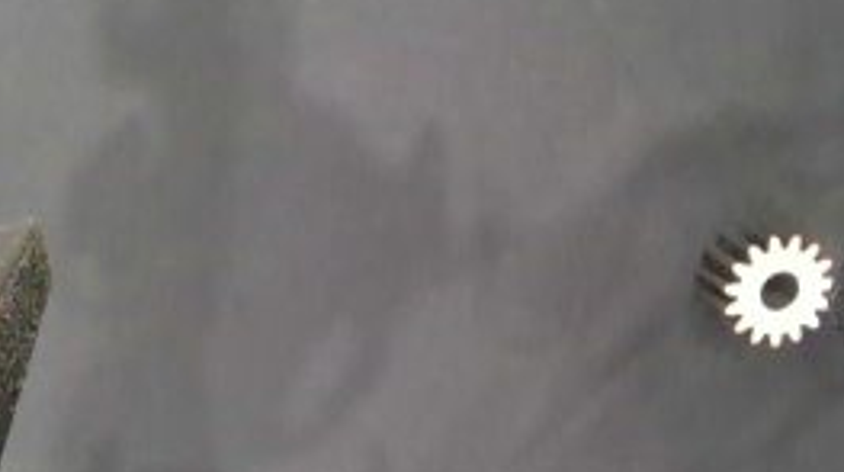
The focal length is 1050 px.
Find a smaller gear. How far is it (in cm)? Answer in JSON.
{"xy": [765, 277], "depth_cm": 37.7}
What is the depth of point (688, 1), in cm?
37.0
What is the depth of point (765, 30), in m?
0.38
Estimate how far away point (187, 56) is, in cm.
35.6
